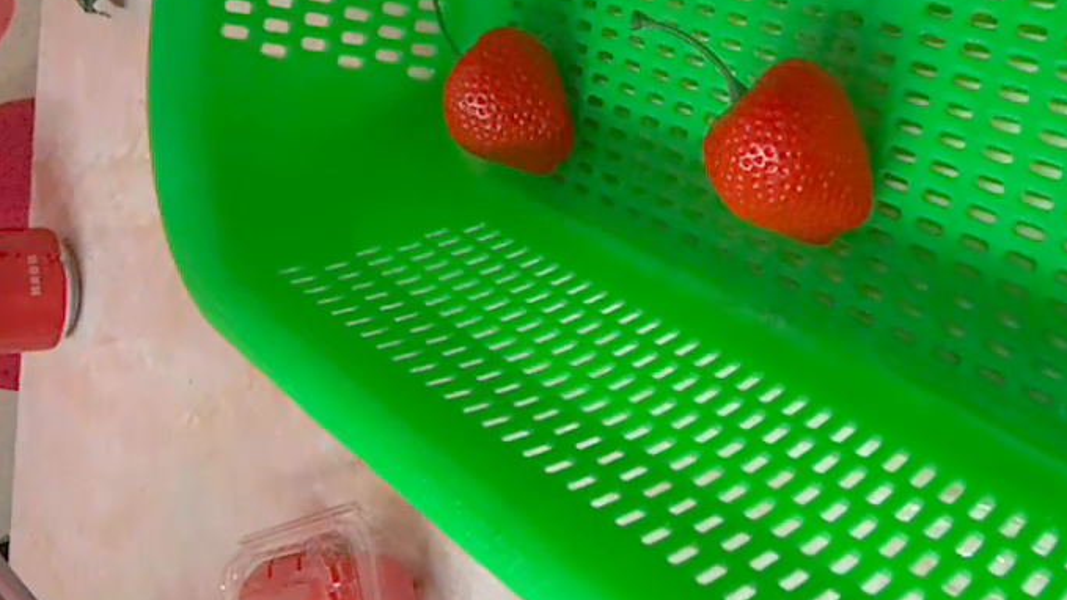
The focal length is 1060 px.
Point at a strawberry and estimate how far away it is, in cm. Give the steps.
Pixel: (500, 91)
Endpoints: (447, 76), (570, 117)
Size in the image = √((570 - 447)² + (117 - 76)²) = 130 px
Real size ≈ 3.8 cm
Depth = focal length × real size / size in the image = 1060 × 3.8 / 130 = 31.0 cm
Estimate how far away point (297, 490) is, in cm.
44.9
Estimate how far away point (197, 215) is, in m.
0.307
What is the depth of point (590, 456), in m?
0.234
